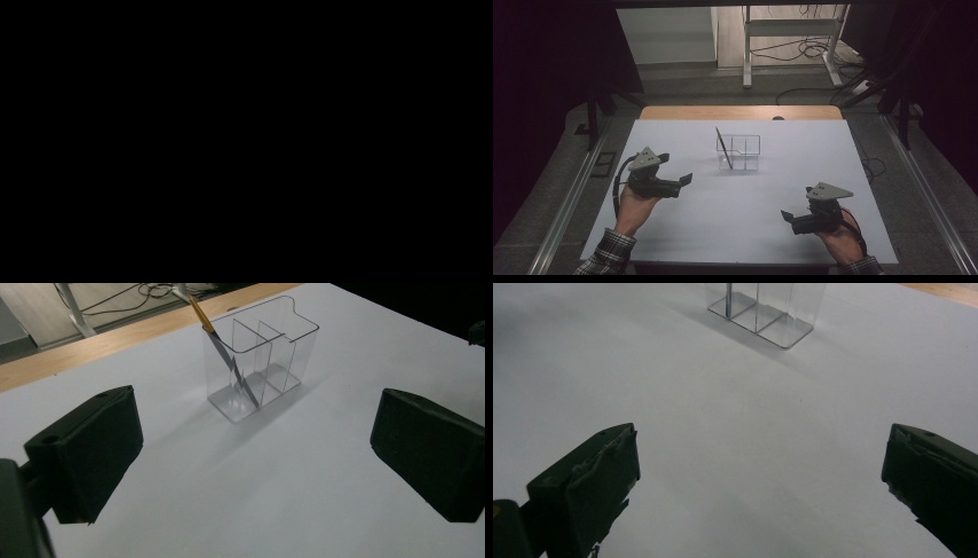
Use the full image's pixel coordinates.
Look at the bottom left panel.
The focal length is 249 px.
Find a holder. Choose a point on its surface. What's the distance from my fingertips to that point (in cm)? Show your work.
Where the fingertips would meet: at (253, 409), depth ~ 10.8 cm
Holder: at (260, 361), depth ~ 24.8 cm
Forward = object depth - fingertip depth = 24.8 - 10.8 = 14.0 cm
Right of the fingertips ~ 1.3 cm
Down from the fingertips ~ -5.4 cm
Distance = sqrt(forward**2 + right**2 + down**2) = sqrt(14.0**2 + 1.3**2 + (-5.4)**2) = 15.1 cm
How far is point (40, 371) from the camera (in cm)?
37.1
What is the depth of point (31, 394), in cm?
31.0
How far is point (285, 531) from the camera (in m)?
0.221
